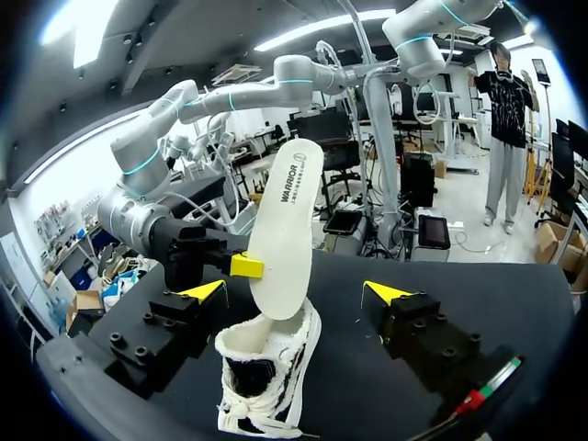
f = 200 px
**Question:** Distance of the point at (410, 157) relative to the point at (188, 173)?
[A] 362.6 cm
[B] 97.1 cm
[C] 50.3 cm
[D] 187.7 cm
**Answer:** [A]

**Question:** Estimate depth: the point at (188, 173).
[A] 590.5 cm
[B] 186.2 cm
[C] 331.6 cm
**Answer:** [C]

**Question:** From the point at (303, 277), how far is the point at (326, 276)?
[A] 21.8 cm
[B] 14.8 cm
**Answer:** [B]

**Question:** Which one is closer up, the point at (410, 157) or the point at (326, 276)?
[A] the point at (326, 276)
[B] the point at (410, 157)
**Answer:** [A]

**Question:** Work out how far the point at (385, 71) is from the point at (333, 358).
[A] 95.9 cm
[B] 46.5 cm
**Answer:** [A]

